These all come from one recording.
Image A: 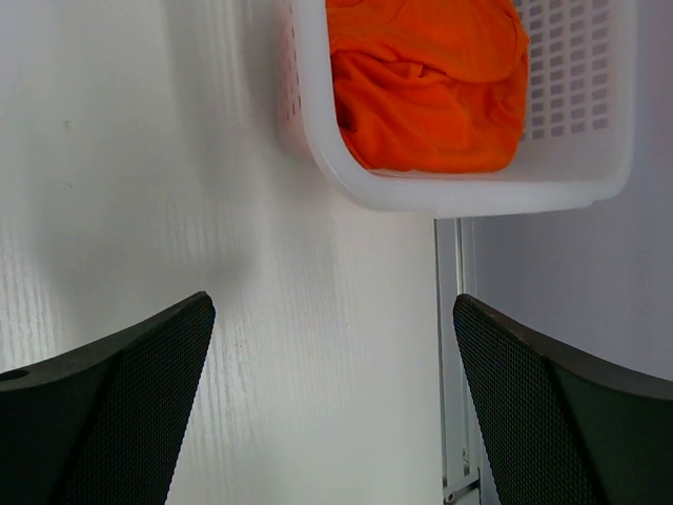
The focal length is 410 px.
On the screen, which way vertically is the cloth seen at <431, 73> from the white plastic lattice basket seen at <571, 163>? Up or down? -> up
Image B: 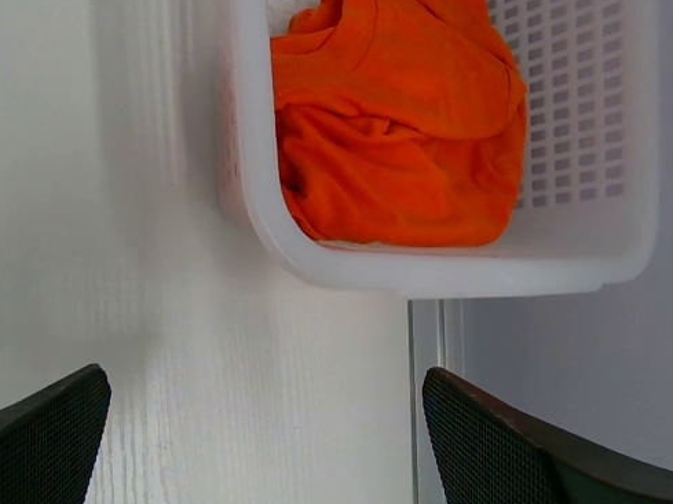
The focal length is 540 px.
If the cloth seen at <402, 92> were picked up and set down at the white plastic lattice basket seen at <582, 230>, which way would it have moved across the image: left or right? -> right
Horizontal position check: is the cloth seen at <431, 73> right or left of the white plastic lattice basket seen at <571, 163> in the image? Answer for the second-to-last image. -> left
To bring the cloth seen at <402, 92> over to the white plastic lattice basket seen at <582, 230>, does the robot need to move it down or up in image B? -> down
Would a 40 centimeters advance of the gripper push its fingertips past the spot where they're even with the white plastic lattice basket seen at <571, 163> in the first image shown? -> yes
